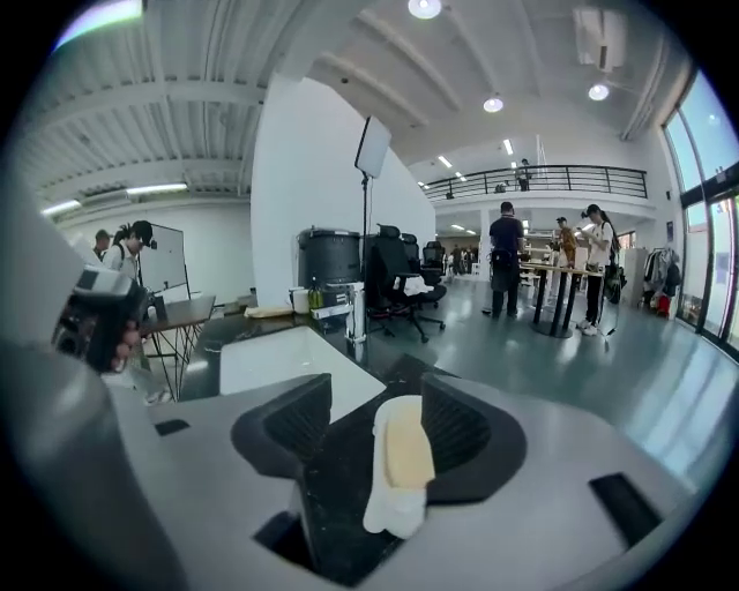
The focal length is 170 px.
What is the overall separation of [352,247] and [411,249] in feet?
5.144

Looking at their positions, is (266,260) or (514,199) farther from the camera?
(514,199)

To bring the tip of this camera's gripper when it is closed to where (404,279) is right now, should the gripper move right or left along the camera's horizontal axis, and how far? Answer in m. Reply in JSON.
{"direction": "right", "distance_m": 0.316}

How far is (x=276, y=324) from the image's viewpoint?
2.067ft

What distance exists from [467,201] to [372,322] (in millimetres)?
5701

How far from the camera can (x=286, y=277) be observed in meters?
1.279

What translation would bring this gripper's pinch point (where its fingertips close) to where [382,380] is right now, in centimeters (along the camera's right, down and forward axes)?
(3.3, 14.1, 24.8)

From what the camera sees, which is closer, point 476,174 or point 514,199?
point 514,199

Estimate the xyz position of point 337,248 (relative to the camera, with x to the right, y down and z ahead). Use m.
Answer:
(-0.310, -0.399, 1.582)

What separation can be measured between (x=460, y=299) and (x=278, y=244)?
313.9cm

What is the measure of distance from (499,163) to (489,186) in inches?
35.26

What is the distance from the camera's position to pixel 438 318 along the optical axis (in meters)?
2.239

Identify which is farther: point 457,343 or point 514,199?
point 514,199

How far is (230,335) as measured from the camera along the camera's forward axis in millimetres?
515

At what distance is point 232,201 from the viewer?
124.91 inches

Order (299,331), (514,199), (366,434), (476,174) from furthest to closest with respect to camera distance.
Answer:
(476,174) → (514,199) → (299,331) → (366,434)

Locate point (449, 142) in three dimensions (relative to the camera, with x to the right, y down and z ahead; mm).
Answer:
(2804, -5304, 4741)

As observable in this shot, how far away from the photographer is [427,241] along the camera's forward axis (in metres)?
4.141

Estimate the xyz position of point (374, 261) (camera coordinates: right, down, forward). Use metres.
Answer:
(0.042, -0.331, 1.894)

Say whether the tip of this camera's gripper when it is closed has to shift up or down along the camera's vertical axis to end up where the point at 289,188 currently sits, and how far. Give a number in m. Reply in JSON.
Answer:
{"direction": "up", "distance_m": 0.900}

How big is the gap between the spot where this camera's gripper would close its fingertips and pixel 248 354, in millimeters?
573

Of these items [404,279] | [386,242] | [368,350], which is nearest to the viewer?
[368,350]

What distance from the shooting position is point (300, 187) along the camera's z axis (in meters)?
1.398

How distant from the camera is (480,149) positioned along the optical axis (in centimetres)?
442.6

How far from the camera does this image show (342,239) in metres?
1.596

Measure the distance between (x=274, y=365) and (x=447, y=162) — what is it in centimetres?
774.1

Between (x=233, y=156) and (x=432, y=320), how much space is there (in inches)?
162.71
